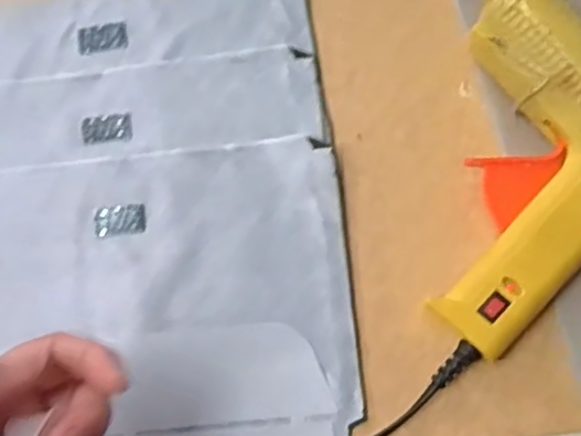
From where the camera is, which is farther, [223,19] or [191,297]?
[223,19]

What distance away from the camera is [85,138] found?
1.321ft

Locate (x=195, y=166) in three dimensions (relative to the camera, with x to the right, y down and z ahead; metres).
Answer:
(-0.055, -0.029, 0.400)

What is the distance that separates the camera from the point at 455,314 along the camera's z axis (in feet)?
1.180

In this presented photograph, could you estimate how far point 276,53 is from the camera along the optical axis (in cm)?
41.8

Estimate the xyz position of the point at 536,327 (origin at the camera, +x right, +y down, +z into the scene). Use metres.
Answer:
(0.133, 0.061, 0.377)

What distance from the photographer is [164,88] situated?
41.7 cm

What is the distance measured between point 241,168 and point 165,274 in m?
0.075

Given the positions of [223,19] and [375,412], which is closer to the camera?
[375,412]

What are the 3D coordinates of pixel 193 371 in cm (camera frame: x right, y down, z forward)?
(-5.4, 8.5, 37.1)

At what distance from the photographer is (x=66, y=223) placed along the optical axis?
395 mm

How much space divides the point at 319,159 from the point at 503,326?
13.4 cm

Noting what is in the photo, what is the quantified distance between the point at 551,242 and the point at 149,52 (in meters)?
0.255

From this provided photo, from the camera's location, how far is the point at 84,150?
1.323 feet

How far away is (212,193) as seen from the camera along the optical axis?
1.298 feet

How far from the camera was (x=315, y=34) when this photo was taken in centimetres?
42.3

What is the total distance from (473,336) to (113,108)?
243 mm

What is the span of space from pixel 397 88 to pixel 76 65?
19.3 cm

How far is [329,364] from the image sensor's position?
0.368m

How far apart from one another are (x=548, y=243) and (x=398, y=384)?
0.353ft
